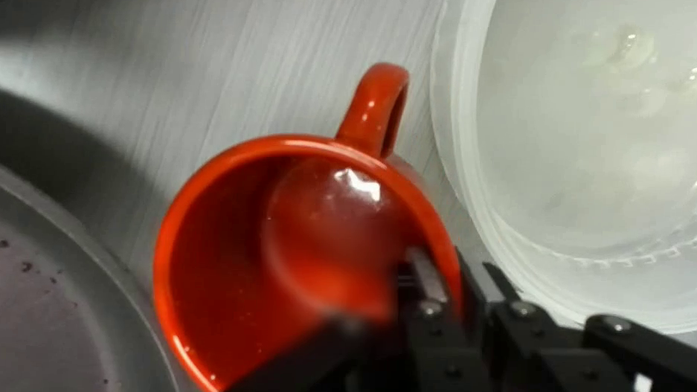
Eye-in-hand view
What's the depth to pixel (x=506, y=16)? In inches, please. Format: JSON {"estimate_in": 10.8}
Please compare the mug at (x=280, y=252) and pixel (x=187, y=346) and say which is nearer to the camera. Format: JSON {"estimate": "pixel (x=187, y=346)"}
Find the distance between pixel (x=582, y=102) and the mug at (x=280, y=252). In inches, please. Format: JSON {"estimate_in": 7.5}
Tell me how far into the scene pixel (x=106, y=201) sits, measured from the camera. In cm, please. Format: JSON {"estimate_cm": 24.4}
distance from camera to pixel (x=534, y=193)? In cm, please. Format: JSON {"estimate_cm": 30.5}
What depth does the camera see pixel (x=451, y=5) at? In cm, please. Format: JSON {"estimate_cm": 24.5}
